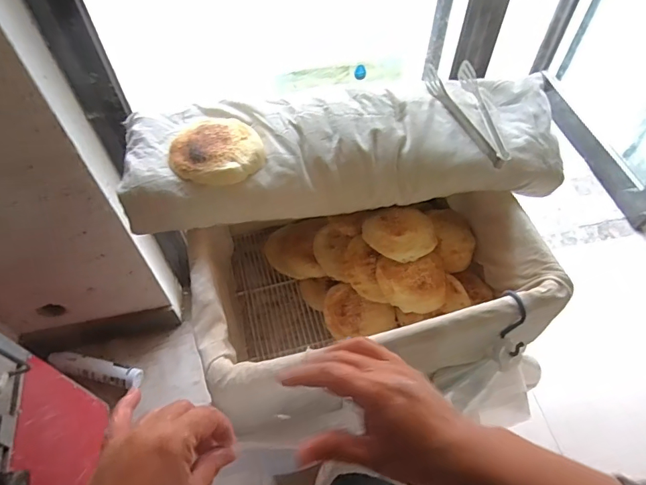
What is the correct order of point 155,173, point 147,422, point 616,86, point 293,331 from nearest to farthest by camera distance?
point 147,422 < point 155,173 < point 293,331 < point 616,86

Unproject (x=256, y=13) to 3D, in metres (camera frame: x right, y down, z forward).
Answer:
(-0.141, -0.490, 0.957)

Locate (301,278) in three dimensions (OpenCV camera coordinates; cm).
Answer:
(-4.1, 6.9, 85.8)

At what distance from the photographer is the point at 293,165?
72.6 centimetres

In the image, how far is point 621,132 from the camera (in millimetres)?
1689

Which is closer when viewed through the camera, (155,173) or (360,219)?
(155,173)

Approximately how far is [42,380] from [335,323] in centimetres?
59.2

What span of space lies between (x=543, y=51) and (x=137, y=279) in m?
1.85

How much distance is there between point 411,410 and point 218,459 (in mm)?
151

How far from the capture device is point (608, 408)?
1367 mm

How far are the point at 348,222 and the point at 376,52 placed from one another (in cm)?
40.3

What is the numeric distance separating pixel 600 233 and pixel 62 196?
1.72 metres

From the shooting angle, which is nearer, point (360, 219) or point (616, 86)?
point (360, 219)

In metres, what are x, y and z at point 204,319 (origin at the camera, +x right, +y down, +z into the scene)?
(-0.173, 0.112, 0.655)

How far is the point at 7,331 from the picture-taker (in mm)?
1226

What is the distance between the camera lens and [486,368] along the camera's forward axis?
75.5cm

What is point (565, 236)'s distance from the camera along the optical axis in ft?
5.29

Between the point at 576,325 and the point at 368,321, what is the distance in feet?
3.37

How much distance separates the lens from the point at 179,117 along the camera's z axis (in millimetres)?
768

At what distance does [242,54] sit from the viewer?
0.98m

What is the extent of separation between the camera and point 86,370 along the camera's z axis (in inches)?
49.96

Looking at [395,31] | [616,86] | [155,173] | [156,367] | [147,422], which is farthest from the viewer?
[616,86]

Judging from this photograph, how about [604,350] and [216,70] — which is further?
[604,350]
